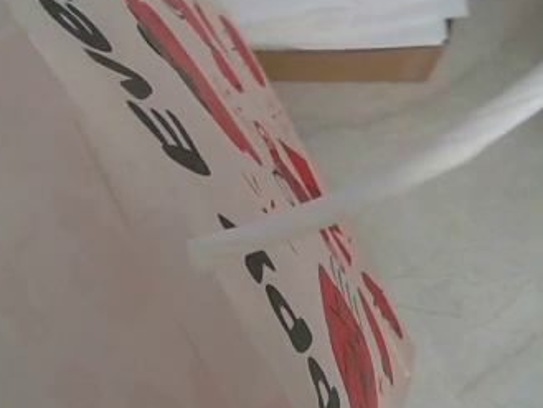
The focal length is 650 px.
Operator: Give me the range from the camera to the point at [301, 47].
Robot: It's about 397 mm away.
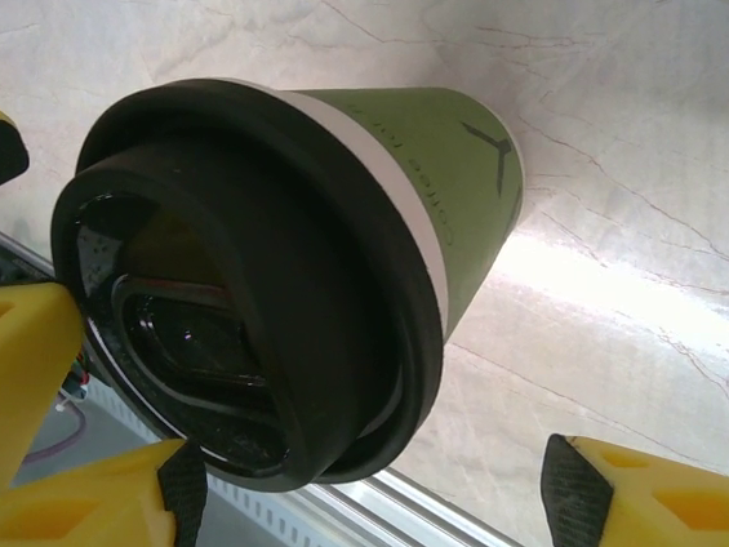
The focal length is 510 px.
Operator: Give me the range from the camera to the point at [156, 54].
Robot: It's about 248 mm away.
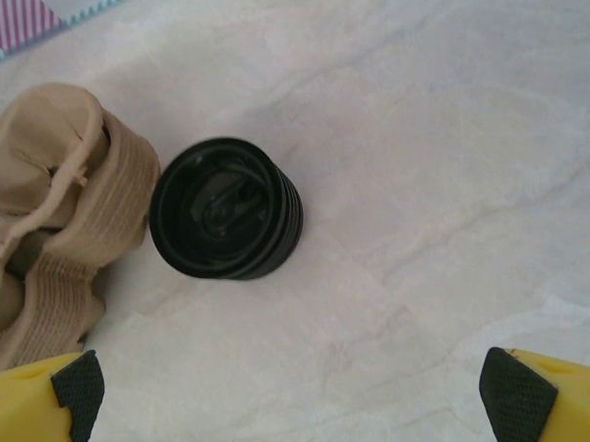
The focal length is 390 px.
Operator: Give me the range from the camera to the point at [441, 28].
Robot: It's about 312 mm away.
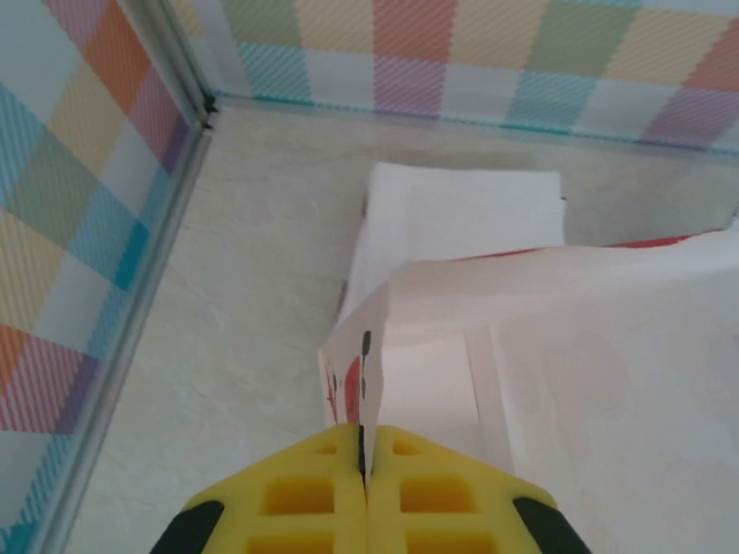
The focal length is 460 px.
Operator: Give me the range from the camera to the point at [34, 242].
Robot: It's about 414 mm away.
